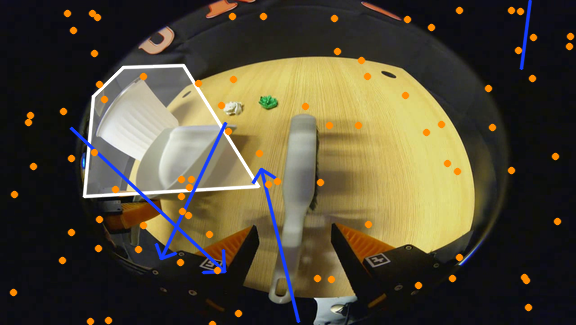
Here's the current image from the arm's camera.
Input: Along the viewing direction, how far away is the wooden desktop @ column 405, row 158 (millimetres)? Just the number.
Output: 192
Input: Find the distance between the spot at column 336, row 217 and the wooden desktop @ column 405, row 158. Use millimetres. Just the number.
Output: 171
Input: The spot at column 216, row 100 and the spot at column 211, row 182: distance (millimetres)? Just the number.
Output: 303
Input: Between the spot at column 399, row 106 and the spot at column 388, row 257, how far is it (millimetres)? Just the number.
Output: 359
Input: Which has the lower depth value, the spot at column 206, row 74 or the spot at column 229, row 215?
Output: spot at column 229, row 215
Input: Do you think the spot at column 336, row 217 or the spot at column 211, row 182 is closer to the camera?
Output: spot at column 336, row 217
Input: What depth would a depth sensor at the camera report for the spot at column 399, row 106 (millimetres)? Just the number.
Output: 243
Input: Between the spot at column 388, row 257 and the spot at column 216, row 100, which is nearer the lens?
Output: spot at column 388, row 257
